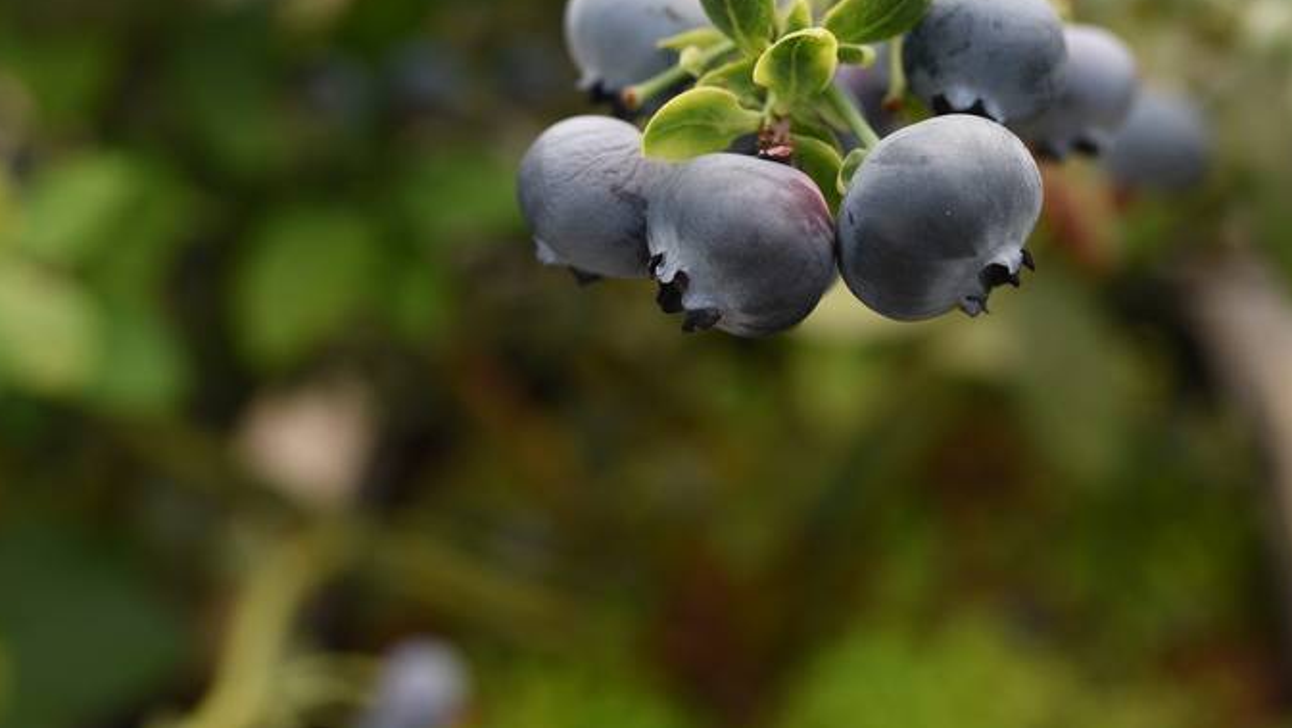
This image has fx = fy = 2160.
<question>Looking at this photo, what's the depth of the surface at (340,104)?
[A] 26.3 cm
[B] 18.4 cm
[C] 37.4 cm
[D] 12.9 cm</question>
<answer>[C] 37.4 cm</answer>
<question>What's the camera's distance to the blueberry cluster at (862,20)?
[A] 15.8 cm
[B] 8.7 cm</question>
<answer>[A] 15.8 cm</answer>
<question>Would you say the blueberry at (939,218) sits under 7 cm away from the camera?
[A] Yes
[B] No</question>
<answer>[B] No</answer>
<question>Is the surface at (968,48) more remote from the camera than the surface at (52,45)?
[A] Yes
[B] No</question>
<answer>[B] No</answer>
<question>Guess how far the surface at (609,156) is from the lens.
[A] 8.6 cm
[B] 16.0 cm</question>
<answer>[B] 16.0 cm</answer>
